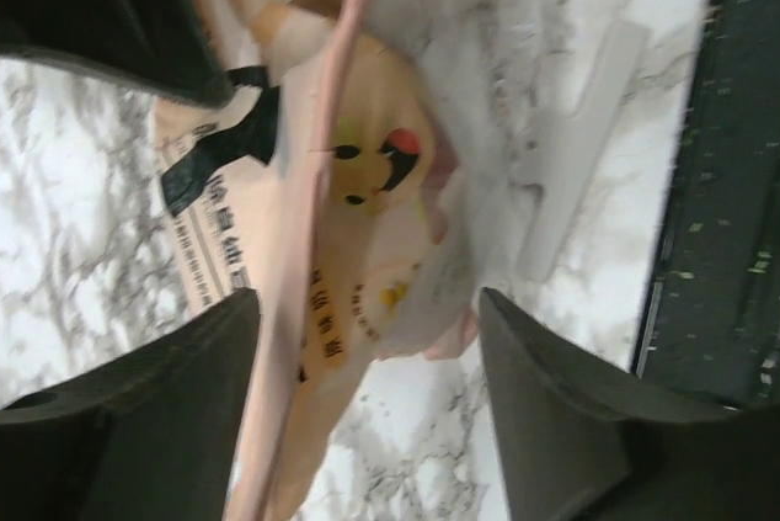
required lateral move for the bag @ (314, 179): left
remaining fingertip advance to the bag @ (314, 179) (inches): 1.7
